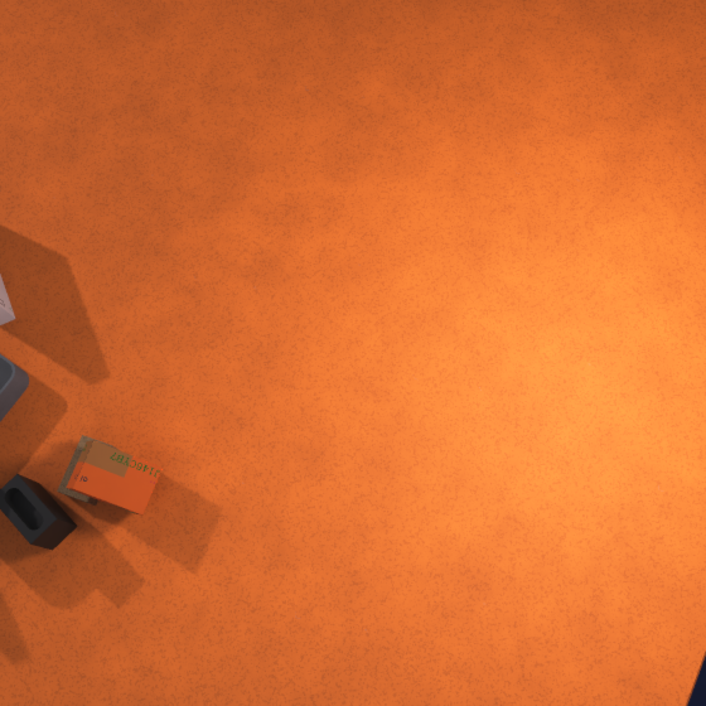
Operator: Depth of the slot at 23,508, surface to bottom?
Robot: About 0.7 inches
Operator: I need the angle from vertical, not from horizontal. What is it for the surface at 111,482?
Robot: About 59°
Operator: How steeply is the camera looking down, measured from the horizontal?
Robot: About 71°
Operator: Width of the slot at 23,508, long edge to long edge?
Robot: About 0.7 inches
